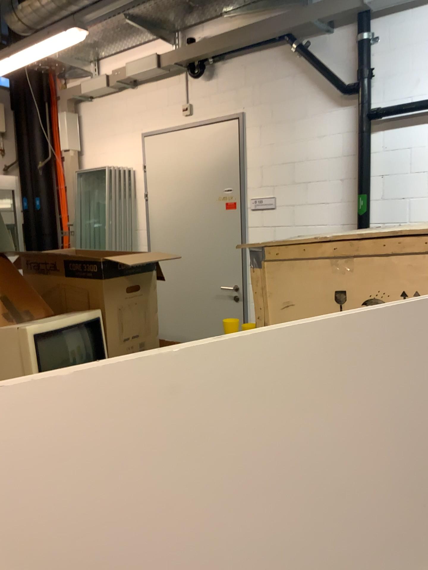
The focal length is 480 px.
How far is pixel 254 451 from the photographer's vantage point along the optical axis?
81 cm

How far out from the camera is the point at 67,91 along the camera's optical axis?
15.6 ft

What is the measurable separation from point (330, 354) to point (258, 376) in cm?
17

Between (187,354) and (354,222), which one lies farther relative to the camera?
(354,222)

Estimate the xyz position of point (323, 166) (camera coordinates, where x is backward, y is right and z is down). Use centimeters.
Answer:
(-323, 74, -76)

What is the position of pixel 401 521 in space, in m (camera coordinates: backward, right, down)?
(-1.02, 0.40, 0.52)

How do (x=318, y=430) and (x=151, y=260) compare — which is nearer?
(x=318, y=430)

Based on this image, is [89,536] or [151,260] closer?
[89,536]

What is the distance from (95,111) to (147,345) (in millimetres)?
3310

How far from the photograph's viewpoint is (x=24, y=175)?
4434 mm

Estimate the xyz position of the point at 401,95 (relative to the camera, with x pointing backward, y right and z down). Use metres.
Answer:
(-2.86, 1.13, -1.10)

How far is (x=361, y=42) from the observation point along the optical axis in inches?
117

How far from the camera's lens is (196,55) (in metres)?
3.49

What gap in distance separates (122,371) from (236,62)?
11.0 feet

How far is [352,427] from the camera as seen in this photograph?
3.05 feet

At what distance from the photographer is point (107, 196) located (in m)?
4.43

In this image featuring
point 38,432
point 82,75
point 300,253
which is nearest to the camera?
point 38,432

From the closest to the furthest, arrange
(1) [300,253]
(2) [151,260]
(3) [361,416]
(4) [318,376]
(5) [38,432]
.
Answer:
1. (5) [38,432]
2. (4) [318,376]
3. (3) [361,416]
4. (1) [300,253]
5. (2) [151,260]

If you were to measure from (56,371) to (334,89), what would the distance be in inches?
118

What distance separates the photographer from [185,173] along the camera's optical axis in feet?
13.1

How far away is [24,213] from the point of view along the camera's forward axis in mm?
4422

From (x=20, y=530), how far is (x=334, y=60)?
10.6ft

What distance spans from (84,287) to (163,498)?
56.3 inches
